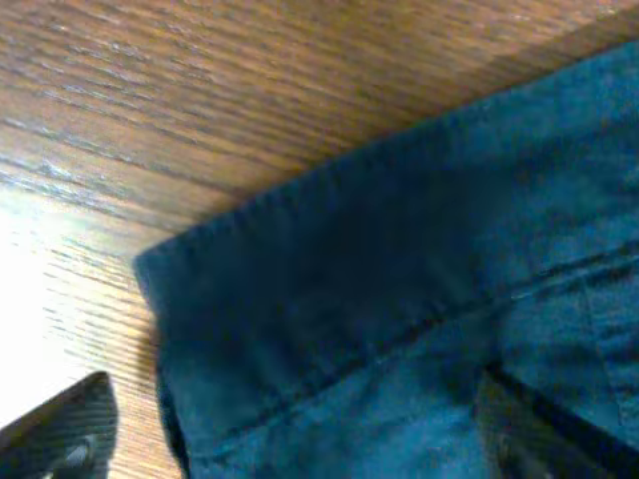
wrist-cam gripper alignment to the navy cloth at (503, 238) (centimeters; positive means left and down): (-4.1, -3.5)
depth to the navy cloth (centimeters): 8.5
